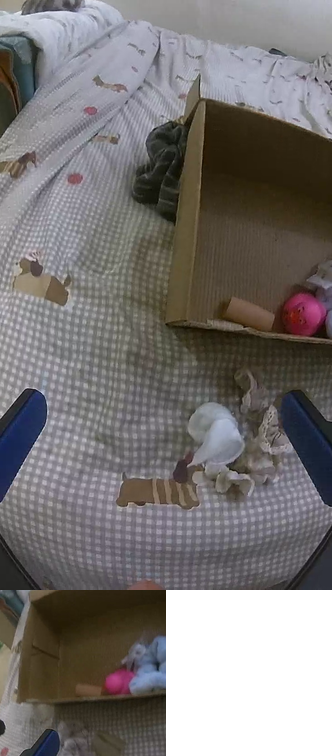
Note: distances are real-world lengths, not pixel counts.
the spot at pixel (78, 633) ↔ the spot at pixel (142, 679) distance:
0.186 m
the spot at pixel (125, 605) distance from viewpoint:
0.306 m
the spot at pixel (78, 633) distance from viewpoint:
0.358 m
the spot at pixel (61, 706) depth value:
0.306 m
nearest pick (the spot at pixel (119, 652), the spot at pixel (142, 679)):
the spot at pixel (142, 679)
the spot at pixel (61, 704) observed depth:
0.308 m
